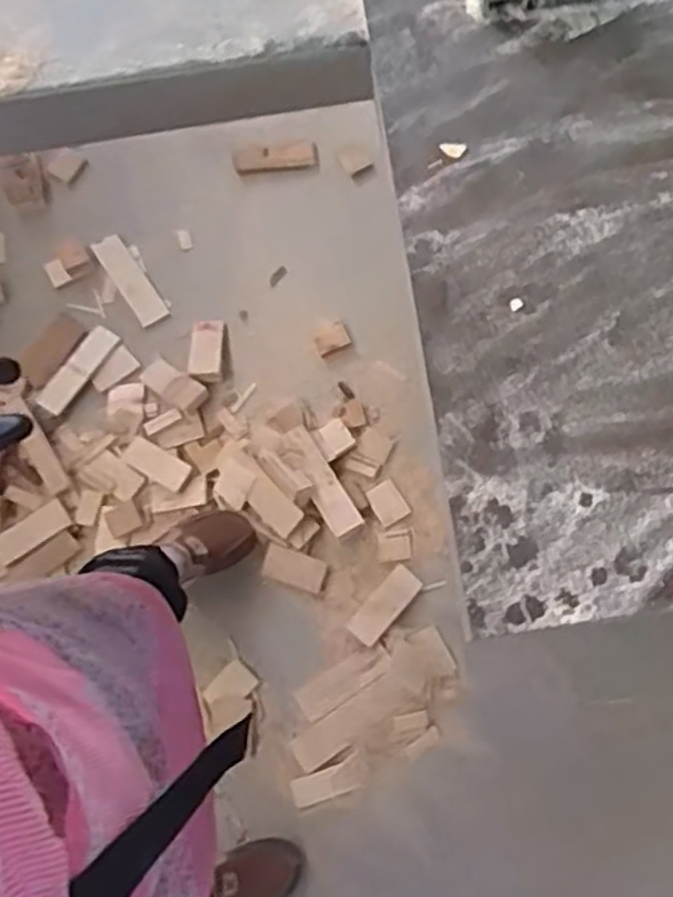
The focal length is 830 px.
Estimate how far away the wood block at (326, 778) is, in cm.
122.4
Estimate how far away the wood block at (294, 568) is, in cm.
131.3
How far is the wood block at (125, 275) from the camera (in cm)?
142.4
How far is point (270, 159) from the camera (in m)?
1.465
